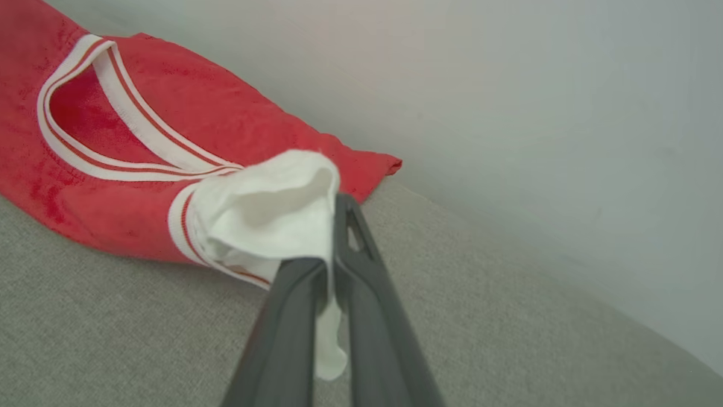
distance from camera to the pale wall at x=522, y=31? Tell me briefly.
Estimated at 37.5 cm.
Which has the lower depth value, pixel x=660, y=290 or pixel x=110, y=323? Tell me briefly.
It's pixel x=110, y=323.
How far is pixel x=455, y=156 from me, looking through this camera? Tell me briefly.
About 49.6 cm from the camera.
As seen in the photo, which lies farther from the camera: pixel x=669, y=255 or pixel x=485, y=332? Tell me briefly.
That would be pixel x=669, y=255.
